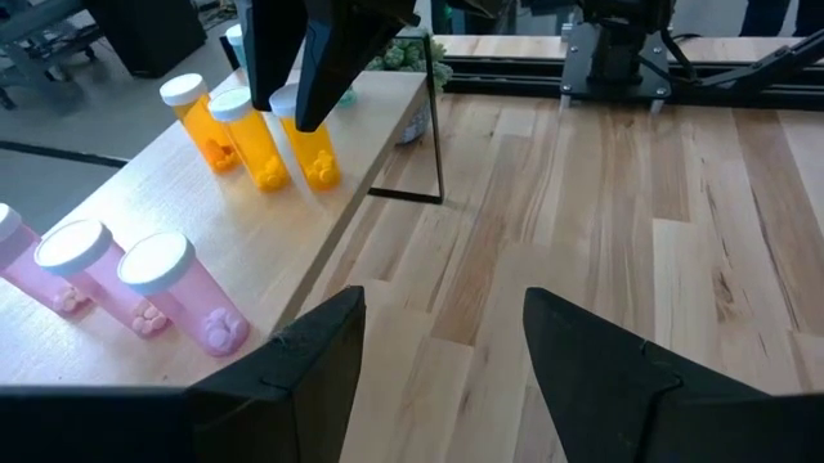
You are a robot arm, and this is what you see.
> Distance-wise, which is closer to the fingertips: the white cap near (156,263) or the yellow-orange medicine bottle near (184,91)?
the white cap
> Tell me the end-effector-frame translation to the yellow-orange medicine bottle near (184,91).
5.9 inches left, then 2.0 inches up, then 6.6 inches forward
